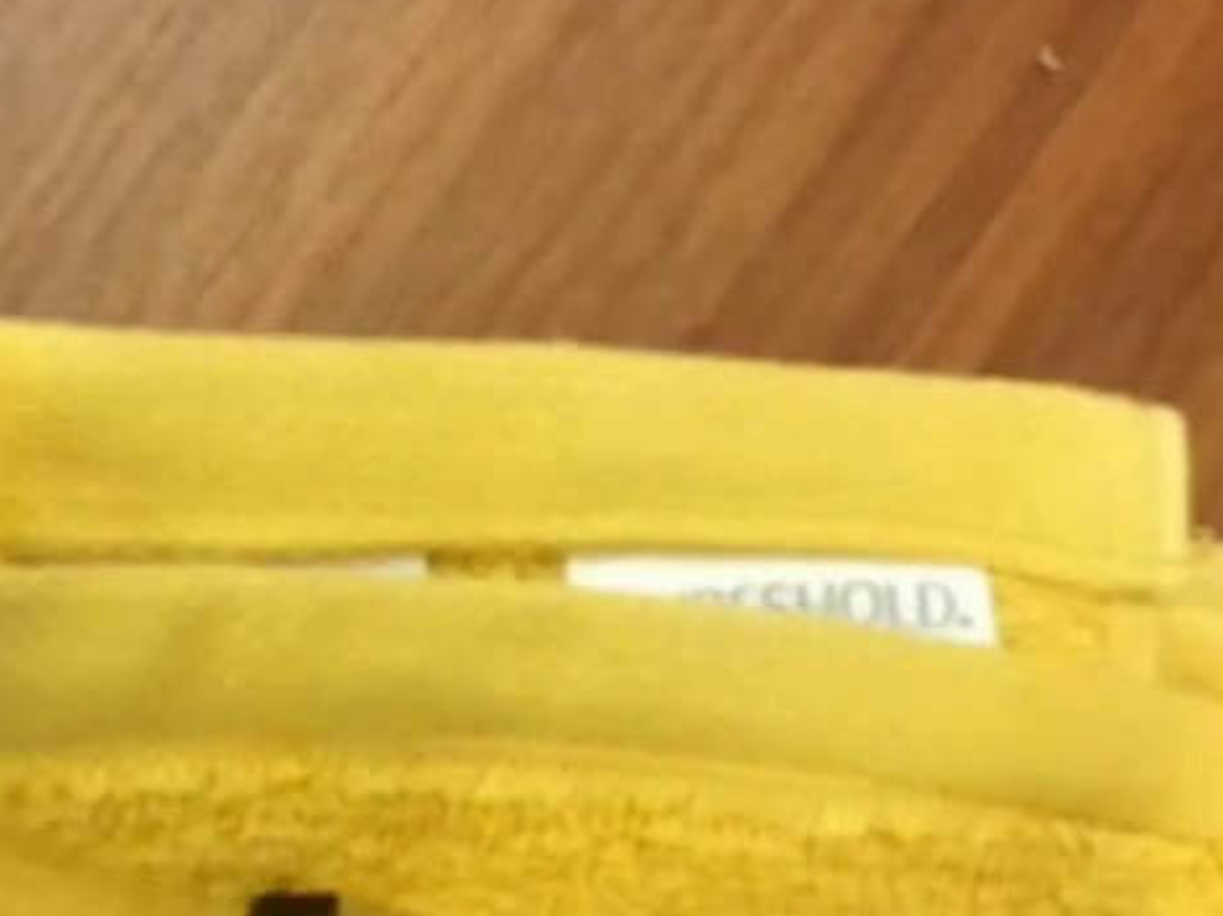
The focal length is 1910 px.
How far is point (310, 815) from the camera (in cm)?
16.2
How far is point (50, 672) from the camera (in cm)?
15.9
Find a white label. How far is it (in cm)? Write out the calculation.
Location: (912, 597)
Edges: (568, 565), (992, 608)
Size in pixels = √((992 − 568)² + (608 − 565)²) = 426 px
Real size ≈ 3.9 cm
Distance from the camera = focal length × real size ÷ size in pixels = 1910 × 3.9 ÷ 426 = 17.5 cm
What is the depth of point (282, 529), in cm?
16.7
